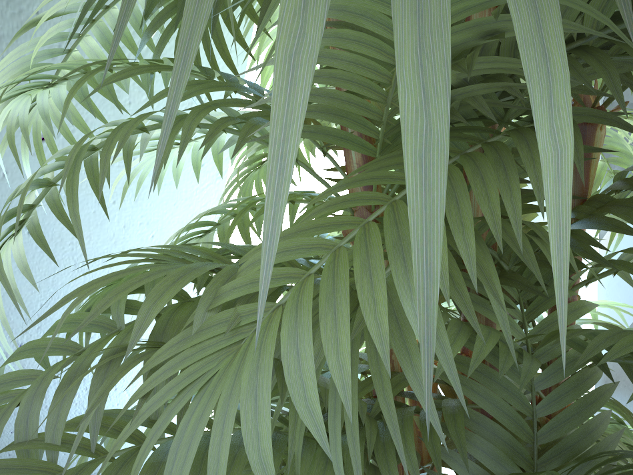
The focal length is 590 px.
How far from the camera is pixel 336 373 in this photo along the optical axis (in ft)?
0.88

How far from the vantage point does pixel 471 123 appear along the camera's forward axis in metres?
0.44

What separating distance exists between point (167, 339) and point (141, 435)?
0.20 ft

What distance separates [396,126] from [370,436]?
22 cm

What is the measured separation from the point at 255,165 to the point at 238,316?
1.39 ft

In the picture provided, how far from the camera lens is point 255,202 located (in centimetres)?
55

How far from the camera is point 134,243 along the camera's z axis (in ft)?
4.90

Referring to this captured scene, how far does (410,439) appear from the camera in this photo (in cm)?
41

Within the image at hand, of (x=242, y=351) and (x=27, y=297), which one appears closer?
(x=242, y=351)

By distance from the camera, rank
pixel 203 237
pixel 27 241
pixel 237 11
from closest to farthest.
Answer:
1. pixel 203 237
2. pixel 237 11
3. pixel 27 241

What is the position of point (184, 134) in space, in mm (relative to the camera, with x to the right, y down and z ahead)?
(-87, -68, 390)

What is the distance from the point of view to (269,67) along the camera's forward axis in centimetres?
85

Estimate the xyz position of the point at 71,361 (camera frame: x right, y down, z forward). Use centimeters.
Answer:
(-16, 8, 40)

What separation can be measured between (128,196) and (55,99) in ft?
2.64

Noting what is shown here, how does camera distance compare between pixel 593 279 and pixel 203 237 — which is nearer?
pixel 593 279

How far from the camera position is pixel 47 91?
58cm

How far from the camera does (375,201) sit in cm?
35

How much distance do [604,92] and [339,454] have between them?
32cm

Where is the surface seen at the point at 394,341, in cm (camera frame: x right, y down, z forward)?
(4, 6, 33)

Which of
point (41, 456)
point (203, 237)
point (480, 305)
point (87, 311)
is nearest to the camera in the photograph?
point (41, 456)

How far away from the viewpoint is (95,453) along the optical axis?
1.15 ft

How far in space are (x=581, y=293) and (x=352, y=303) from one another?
1.70m
